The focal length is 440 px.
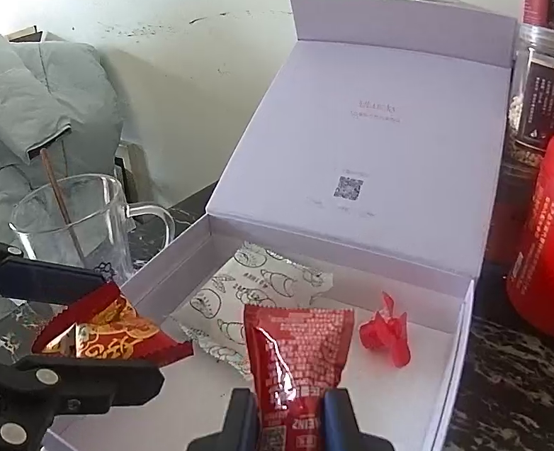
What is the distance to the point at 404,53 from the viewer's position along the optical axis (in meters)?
0.395

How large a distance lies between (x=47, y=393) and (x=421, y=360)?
0.827 feet

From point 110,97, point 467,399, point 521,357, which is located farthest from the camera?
point 110,97

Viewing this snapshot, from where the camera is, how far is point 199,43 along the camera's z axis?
706mm

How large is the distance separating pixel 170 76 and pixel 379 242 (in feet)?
2.048

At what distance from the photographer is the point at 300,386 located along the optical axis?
0.395ft

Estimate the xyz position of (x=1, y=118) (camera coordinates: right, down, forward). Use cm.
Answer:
(-50.2, -21.3, 66.8)

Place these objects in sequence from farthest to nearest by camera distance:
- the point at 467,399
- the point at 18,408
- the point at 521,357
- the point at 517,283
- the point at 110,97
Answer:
1. the point at 110,97
2. the point at 517,283
3. the point at 521,357
4. the point at 467,399
5. the point at 18,408

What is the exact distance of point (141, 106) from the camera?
0.871m

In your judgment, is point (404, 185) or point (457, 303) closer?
point (457, 303)

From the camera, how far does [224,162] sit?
2.609 ft

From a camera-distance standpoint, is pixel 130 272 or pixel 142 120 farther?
pixel 142 120

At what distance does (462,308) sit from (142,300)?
9.16 inches

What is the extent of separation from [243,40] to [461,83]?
0.400 m

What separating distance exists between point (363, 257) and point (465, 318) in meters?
0.089

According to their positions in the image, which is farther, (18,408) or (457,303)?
(457,303)

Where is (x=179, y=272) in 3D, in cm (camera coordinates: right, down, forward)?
(-7.8, 3.6, 33.9)

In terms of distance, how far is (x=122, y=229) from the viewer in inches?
11.84

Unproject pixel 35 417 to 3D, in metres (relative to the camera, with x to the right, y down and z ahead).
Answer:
(-0.067, 0.050, 0.098)

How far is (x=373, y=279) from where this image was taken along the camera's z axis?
31.7cm

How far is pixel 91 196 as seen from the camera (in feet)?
1.062

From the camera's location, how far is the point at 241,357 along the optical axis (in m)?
0.271

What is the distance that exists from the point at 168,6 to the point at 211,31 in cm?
11.9
